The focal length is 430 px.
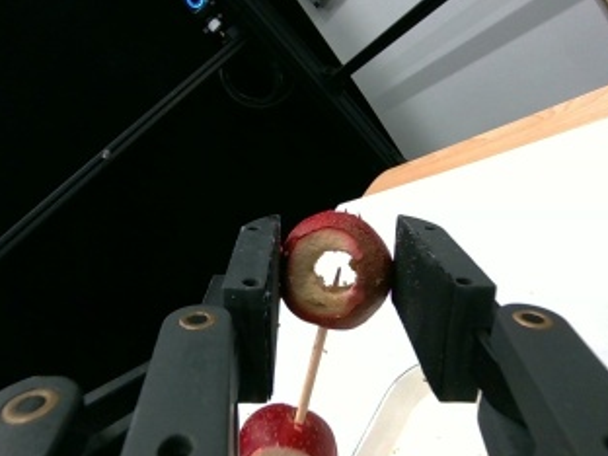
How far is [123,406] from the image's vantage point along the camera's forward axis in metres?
0.063

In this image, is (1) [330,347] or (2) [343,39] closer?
(1) [330,347]

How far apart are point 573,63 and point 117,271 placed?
5.024 ft

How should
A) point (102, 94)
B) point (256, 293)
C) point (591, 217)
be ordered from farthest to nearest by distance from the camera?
1. point (102, 94)
2. point (591, 217)
3. point (256, 293)

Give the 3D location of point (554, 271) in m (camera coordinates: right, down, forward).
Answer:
(0.152, 0.027, 0.257)

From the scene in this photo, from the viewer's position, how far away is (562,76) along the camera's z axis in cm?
139.9

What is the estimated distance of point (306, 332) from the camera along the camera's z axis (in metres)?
0.438

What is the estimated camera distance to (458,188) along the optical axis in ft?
1.394

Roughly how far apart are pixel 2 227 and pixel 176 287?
0.447 metres

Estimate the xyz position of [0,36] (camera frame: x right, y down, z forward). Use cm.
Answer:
(-75.0, -47.6, 103.2)

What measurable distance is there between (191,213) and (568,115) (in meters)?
1.037

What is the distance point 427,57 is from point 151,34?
0.989m

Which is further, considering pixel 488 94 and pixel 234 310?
pixel 488 94

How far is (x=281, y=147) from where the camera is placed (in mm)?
1457

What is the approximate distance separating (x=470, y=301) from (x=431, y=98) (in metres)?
1.775

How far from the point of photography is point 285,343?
0.452m

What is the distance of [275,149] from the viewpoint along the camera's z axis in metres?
1.444

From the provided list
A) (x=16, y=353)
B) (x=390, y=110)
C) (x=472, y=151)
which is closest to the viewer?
(x=472, y=151)

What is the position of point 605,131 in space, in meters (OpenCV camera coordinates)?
(0.228, -0.073, 0.319)

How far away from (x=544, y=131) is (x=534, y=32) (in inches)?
47.46

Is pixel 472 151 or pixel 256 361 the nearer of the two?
pixel 256 361

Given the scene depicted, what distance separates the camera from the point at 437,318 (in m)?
0.077

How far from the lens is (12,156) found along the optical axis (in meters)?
1.019
